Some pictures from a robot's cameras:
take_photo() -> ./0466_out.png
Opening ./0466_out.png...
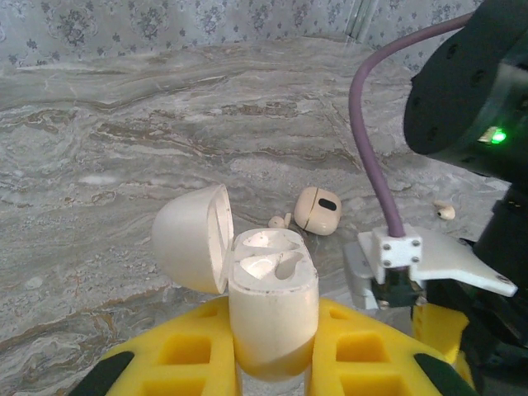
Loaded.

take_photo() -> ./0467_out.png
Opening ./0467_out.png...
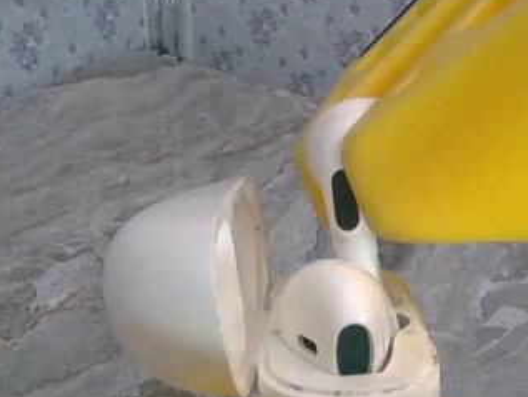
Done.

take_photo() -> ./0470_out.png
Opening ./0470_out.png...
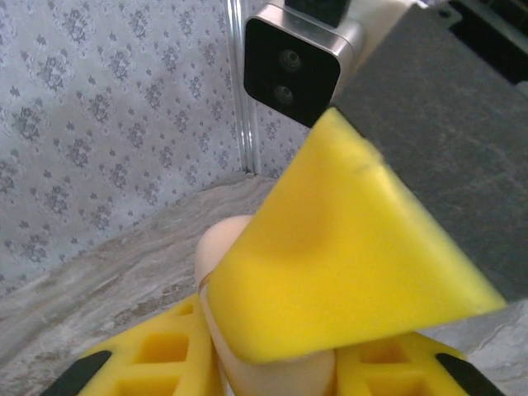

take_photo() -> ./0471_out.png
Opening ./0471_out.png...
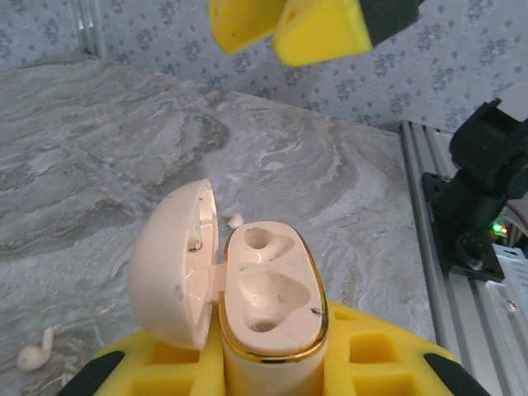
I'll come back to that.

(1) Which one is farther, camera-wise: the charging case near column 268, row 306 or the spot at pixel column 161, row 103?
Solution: the spot at pixel column 161, row 103
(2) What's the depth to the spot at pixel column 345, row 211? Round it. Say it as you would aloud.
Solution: forty-two centimetres
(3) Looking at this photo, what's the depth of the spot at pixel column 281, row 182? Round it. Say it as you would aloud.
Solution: forty-four centimetres
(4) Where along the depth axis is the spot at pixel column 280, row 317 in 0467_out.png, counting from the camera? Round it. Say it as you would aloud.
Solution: seven centimetres
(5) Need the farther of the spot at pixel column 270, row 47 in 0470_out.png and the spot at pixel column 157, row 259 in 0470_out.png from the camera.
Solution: the spot at pixel column 157, row 259 in 0470_out.png
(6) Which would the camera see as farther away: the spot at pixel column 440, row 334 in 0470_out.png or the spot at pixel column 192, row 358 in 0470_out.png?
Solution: the spot at pixel column 440, row 334 in 0470_out.png
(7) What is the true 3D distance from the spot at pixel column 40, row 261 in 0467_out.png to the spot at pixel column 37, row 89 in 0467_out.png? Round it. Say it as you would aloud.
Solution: twenty-eight centimetres
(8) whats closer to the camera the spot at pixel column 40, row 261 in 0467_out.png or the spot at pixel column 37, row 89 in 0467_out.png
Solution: the spot at pixel column 40, row 261 in 0467_out.png
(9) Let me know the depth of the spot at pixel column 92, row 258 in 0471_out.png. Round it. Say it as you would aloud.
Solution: thirty centimetres
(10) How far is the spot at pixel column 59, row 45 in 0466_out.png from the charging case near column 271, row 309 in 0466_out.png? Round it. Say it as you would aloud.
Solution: fifty-seven centimetres
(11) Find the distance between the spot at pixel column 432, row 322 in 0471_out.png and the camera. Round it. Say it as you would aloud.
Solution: thirty-one centimetres
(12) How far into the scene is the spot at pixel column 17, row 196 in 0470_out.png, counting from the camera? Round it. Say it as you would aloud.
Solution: fifty centimetres
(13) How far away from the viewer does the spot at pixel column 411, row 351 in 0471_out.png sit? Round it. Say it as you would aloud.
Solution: six centimetres
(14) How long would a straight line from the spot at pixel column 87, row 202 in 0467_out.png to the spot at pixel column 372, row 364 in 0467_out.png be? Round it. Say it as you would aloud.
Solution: forty-seven centimetres
